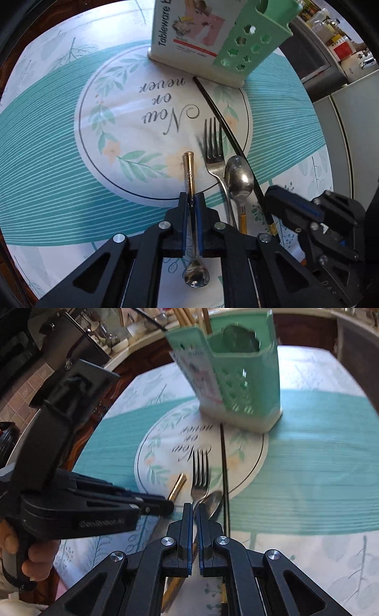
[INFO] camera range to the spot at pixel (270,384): 0.15 meters
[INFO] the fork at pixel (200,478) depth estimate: 0.18 meters
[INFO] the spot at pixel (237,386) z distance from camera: 0.16 meters
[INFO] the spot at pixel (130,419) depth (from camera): 0.34 meters
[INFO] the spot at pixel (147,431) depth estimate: 0.28 meters
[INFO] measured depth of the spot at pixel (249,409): 0.18 meters
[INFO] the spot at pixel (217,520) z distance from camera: 0.15 meters
